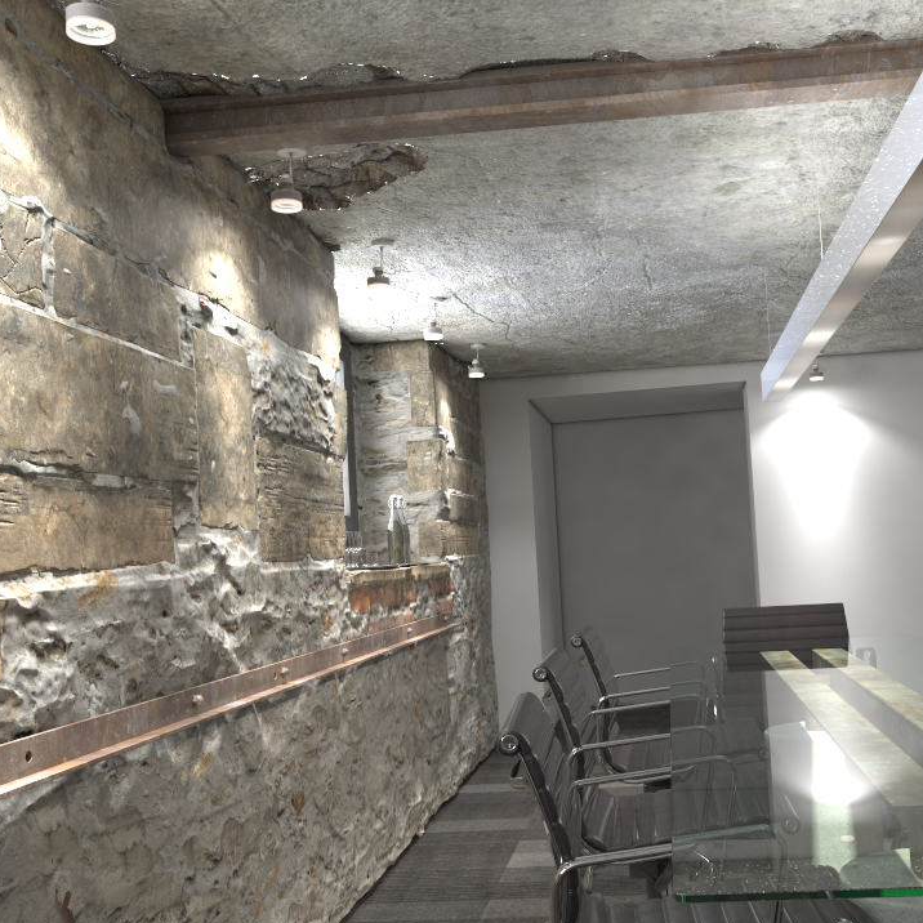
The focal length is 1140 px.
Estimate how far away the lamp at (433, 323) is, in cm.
463.0
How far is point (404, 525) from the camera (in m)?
4.853
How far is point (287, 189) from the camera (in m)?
2.820
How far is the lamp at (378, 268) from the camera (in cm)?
376.3
